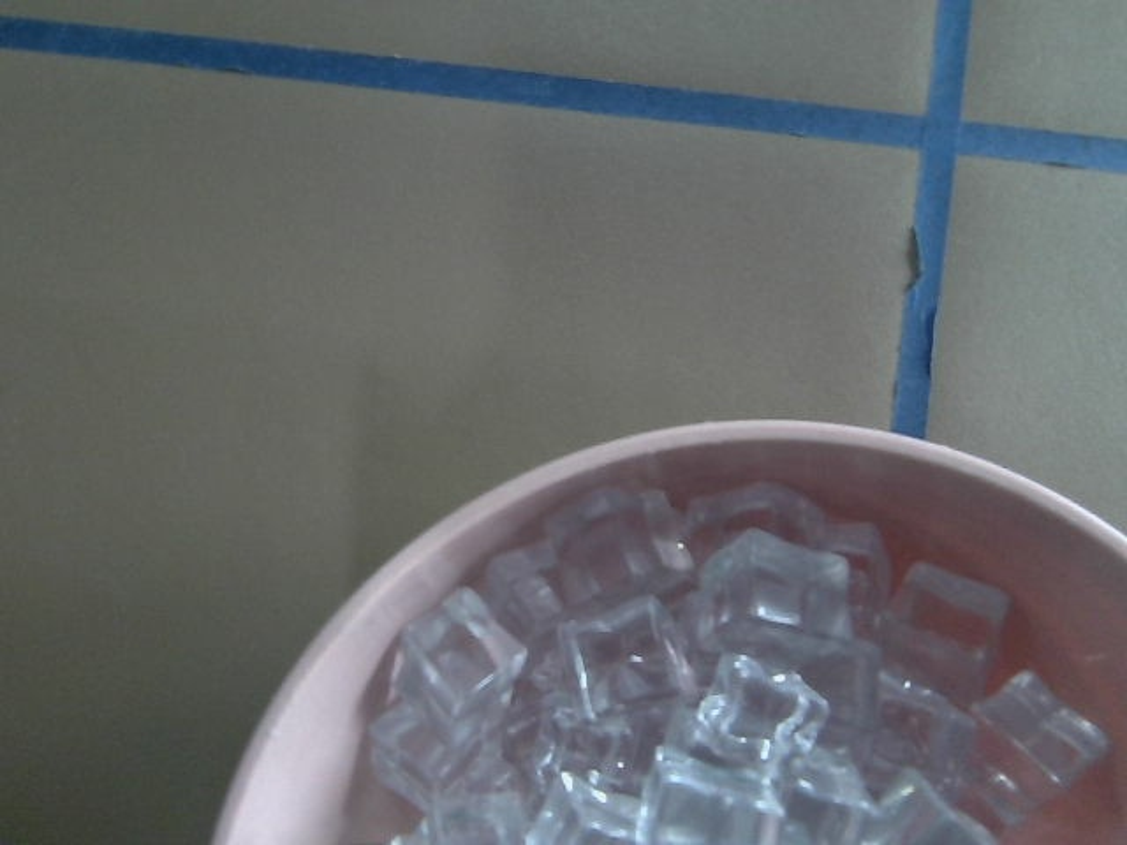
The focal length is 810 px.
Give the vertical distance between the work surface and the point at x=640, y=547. Approx. 5.7 cm.
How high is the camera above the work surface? Approx. 24.0 cm.
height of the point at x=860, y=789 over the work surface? Approx. 6.2 cm.
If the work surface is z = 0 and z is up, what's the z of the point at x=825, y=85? Approx. 0.0 cm.
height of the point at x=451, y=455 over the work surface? Approx. 0.0 cm.
